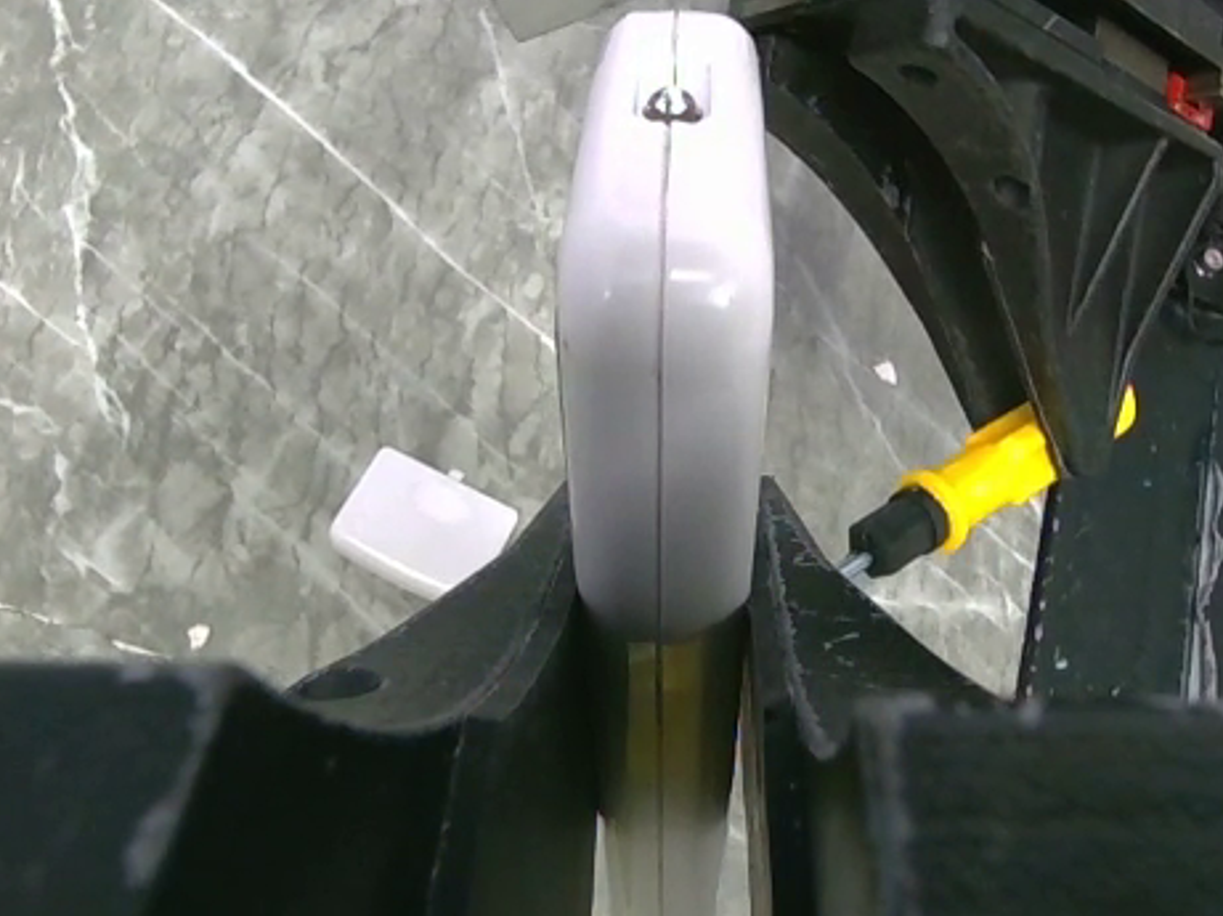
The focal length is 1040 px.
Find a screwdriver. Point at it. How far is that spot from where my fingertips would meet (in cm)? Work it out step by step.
Where the fingertips would meet: at (687, 499), depth ~ 14.9 cm
Screwdriver: at (1006, 463), depth ~ 22.9 cm
Forward = object depth - fingertip depth = 22.9 - 14.9 = 8.0 cm
Right of the fingertips ~ 6.7 cm
Down from the fingertips ~ 0.2 cm
Straight-line distance = sqrt(forward**2 + right**2 + down**2) = sqrt(8.0**2 + 6.7**2 + 0.2**2) = 10.4 cm
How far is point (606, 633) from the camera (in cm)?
9.8
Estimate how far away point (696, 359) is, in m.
0.08
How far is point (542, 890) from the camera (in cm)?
8.7
